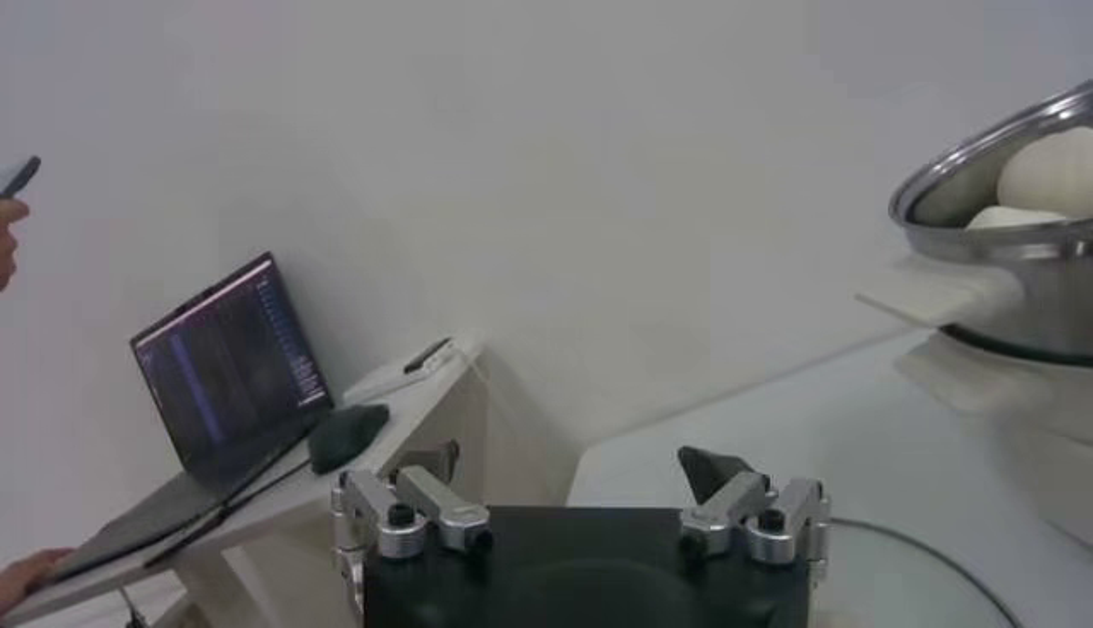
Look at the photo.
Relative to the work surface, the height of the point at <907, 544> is 0.0 inches.
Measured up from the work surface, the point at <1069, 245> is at 8.1 inches.
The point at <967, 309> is 7.3 inches above the work surface.
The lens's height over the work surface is 13.2 inches.
